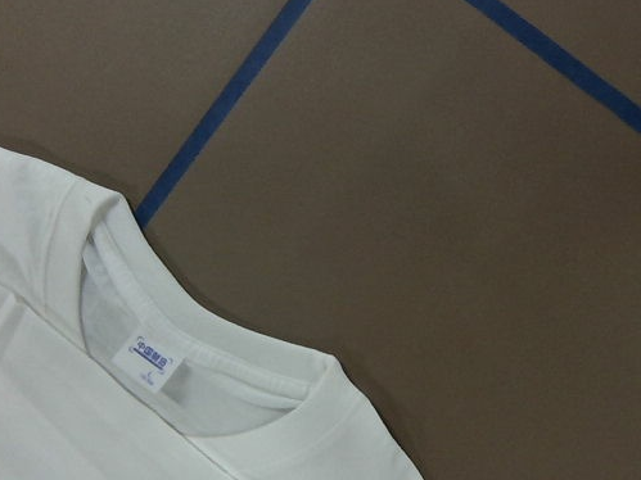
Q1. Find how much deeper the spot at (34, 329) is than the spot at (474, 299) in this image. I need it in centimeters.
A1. 5.1 centimetres

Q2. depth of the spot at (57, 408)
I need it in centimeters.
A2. 34.8 centimetres

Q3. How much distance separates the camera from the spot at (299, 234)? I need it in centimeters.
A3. 31.5 centimetres

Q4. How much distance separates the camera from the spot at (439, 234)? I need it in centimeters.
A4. 29.9 centimetres

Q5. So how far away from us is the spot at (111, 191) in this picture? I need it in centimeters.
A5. 33.0 centimetres

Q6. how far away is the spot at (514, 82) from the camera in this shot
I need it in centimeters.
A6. 28.7 centimetres

